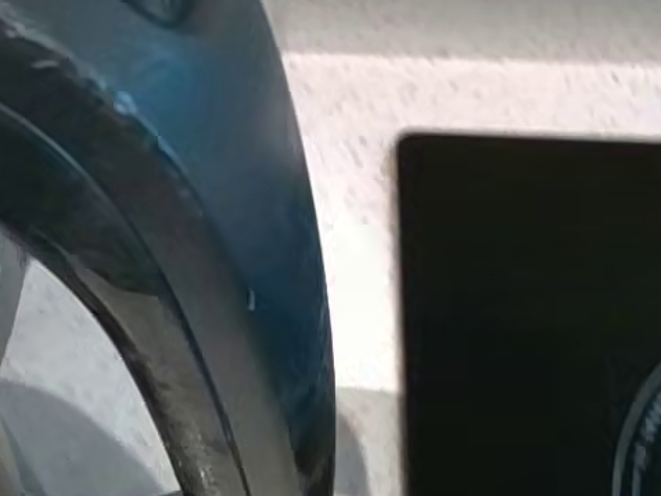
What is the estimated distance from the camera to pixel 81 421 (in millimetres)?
296

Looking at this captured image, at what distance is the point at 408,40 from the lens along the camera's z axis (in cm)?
40.4

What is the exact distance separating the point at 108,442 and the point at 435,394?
109mm

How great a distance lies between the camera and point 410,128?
0.382 metres

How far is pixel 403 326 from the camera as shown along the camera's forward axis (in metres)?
0.318

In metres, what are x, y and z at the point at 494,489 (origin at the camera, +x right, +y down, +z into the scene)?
(0.050, 0.075, 0.282)

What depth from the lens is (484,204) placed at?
0.355 m

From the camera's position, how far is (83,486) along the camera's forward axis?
0.283m

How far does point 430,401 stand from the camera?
300 millimetres

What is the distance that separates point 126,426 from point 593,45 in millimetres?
263

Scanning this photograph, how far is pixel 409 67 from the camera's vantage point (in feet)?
1.325

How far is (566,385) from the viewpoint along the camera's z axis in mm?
306

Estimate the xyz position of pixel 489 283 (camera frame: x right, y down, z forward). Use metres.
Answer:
(0.057, 0.013, 0.331)

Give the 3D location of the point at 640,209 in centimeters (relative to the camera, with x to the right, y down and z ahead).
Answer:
(12.1, -1.5, 35.7)
